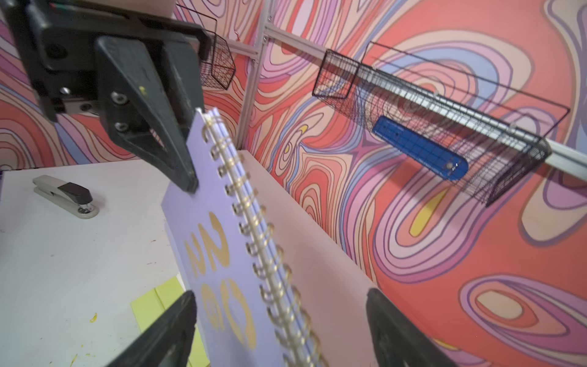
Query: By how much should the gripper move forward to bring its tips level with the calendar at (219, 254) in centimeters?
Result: about 3 centimeters
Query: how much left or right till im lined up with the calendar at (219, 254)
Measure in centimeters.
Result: 4 centimeters left
